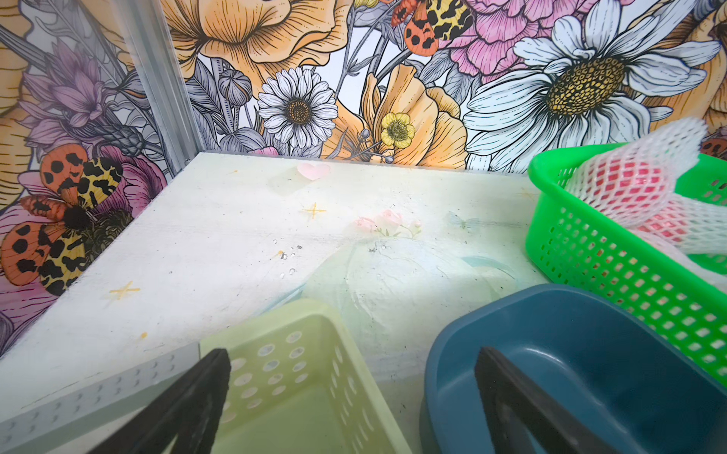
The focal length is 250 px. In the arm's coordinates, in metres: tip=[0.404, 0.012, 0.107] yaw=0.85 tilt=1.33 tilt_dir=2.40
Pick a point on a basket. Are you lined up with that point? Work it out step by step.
Basket: pixel (587, 252)
Where the gripper would land, going straight down: (350, 393)
Gap right in the picture ≈ 0.196 m
Gap up in the picture ≈ 0.103 m
Picture right, in the arm's axes = (cos(yaw), sin(yaw)) = (cos(0.85), sin(0.85)) = (0.660, 0.751)
Picture up, in the arm's axes = (-sin(yaw), cos(yaw)) = (-0.751, 0.660)
Move = gap right · picture right + gap up · picture up = 0.196 · (0.660, 0.751) + 0.103 · (-0.751, 0.660) = (0.052, 0.215) m
Goal = tip + move = (0.404, 0.012) + (0.052, 0.215) = (0.456, 0.227) m
Distance to move = √(0.052² + 0.215²) = 0.221 m
Lined up (within 0.02 m)? 0.221 ≥ 0.02, so no
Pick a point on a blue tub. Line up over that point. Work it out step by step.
Blue tub: pixel (632, 388)
Where the gripper would land, going straight down: (350, 393)
Gap right in the picture ≈ 0.188 m
Gap up in the picture ≈ 0.019 m
Picture right, in the arm's axes = (cos(yaw), sin(yaw)) = (cos(0.85), sin(0.85)) = (0.660, 0.751)
Picture up, in the arm's axes = (-sin(yaw), cos(yaw)) = (-0.751, 0.660)
Move = gap right · picture right + gap up · picture up = 0.188 · (0.660, 0.751) + 0.019 · (-0.751, 0.660) = (0.110, 0.154) m
Goal = tip + move = (0.404, 0.012) + (0.110, 0.154) = (0.514, 0.166) m
Distance to move = √(0.110² + 0.154²) = 0.189 m
Already lined up (within 0.02 m)? 0.189 ≥ 0.02, so no
